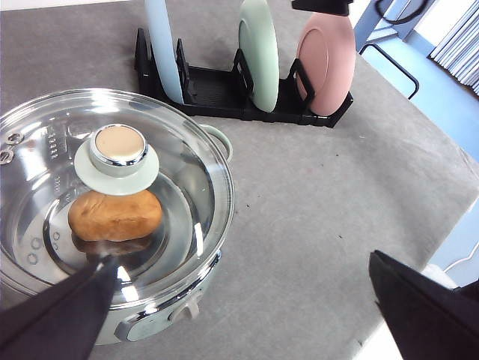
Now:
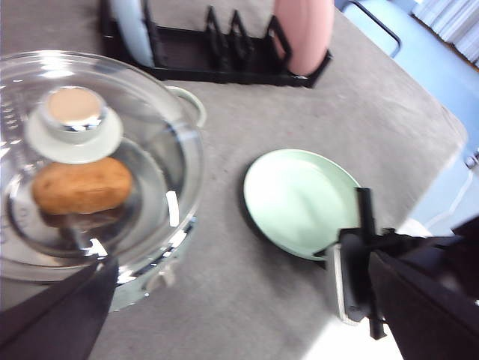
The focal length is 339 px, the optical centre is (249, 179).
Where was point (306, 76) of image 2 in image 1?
[327, 117]
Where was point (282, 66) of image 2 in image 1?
[305, 106]
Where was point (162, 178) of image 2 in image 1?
[191, 211]
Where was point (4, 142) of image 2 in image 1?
[46, 169]
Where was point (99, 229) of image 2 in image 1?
[126, 257]
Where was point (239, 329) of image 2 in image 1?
out of view
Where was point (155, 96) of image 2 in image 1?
[188, 133]
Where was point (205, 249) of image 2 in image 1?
[225, 282]
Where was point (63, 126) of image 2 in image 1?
[108, 160]
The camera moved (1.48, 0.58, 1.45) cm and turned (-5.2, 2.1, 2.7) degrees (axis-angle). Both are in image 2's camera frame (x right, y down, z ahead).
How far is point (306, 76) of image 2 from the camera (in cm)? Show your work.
In image 1: (327, 117)
Lens distortion: small
With the camera's turn undone = (327, 117) rotated by (5.2, -2.1, -2.7) degrees = (312, 82)
Parallax in x = 312 − 306 = 6 px, too small to triangulate
Depth ≈ 69.1 cm
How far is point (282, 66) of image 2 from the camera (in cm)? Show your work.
In image 1: (305, 106)
Lens distortion: small
With the camera's turn undone = (305, 106) rotated by (5.2, -2.1, -2.7) degrees = (289, 71)
Parallax in x = 289 − 282 = 7 px, too small to triangulate
Depth ≈ 65.9 cm
